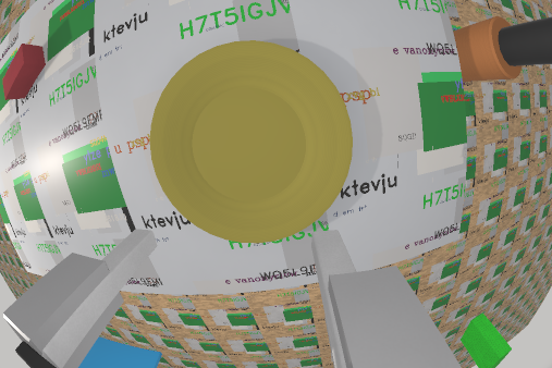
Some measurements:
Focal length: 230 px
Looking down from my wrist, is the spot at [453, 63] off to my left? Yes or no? No
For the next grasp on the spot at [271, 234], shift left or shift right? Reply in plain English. For alignment with the spot at [271, 234], the direction of travel is right.
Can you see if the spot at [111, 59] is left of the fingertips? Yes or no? Yes
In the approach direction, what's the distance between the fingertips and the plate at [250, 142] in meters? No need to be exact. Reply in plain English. Counting only the direction the gripper points, the plate is ahead of the jaw tips by 0.12m.
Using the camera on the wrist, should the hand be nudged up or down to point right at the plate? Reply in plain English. Judging by the wrist camera, the tool tip reaches alignment with the plate by moving up.
